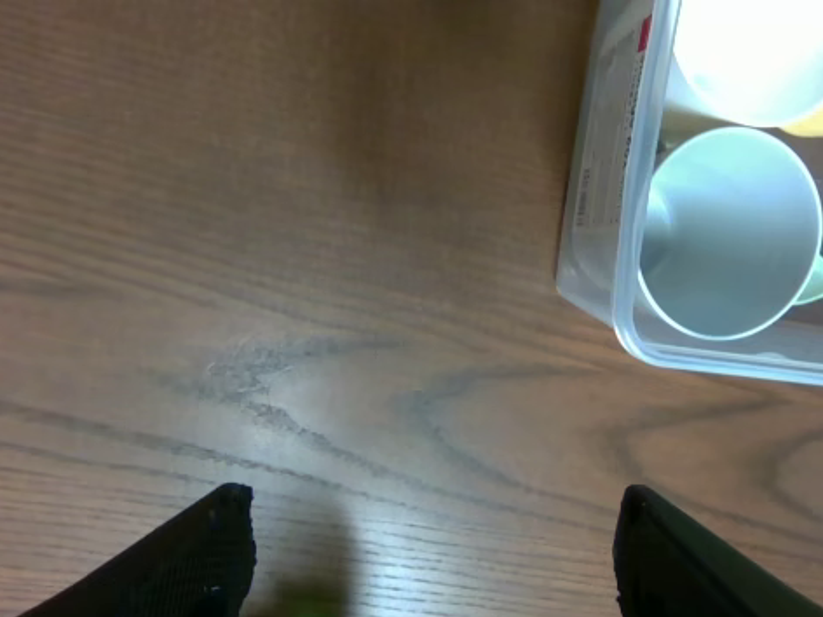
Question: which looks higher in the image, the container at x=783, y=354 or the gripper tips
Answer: the container at x=783, y=354

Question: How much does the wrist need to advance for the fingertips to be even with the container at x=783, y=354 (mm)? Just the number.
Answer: 119

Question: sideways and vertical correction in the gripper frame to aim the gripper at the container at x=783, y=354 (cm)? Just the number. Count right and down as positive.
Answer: (13.9, 3.8)

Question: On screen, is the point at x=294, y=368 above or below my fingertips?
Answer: above

